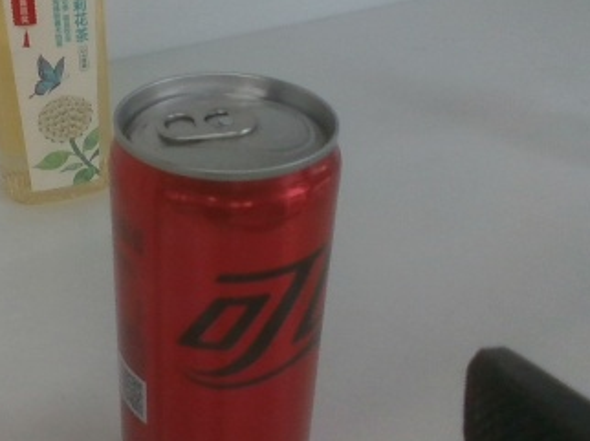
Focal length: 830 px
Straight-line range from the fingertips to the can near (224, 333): 7.8 centimetres.
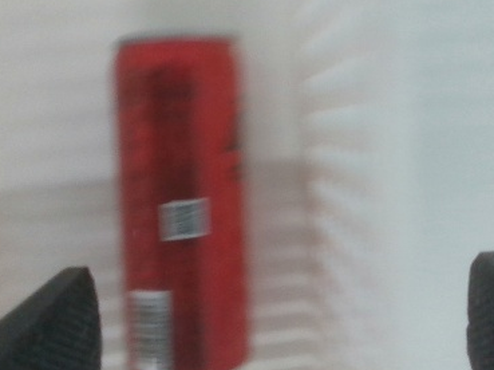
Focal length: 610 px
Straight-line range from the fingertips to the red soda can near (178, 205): 10.7 centimetres.
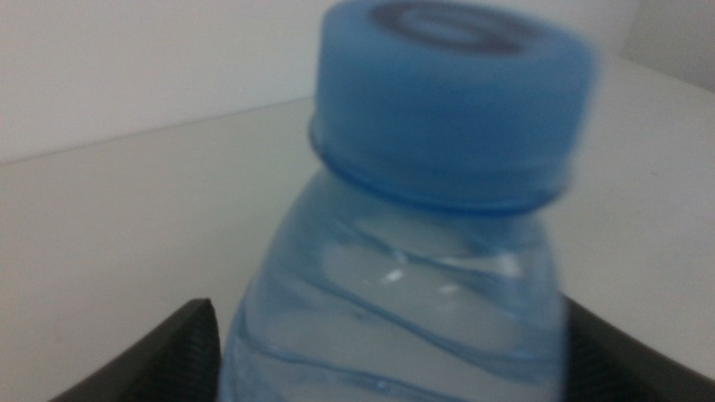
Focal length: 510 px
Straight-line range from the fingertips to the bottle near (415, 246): 17.1 centimetres.
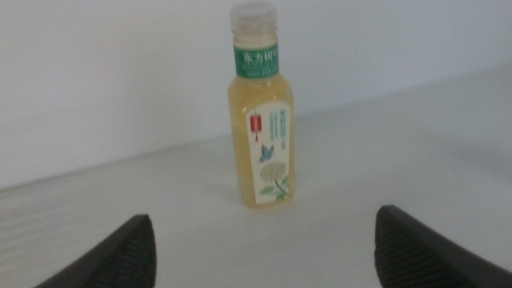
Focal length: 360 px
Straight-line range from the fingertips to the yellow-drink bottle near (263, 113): 22.1 centimetres.
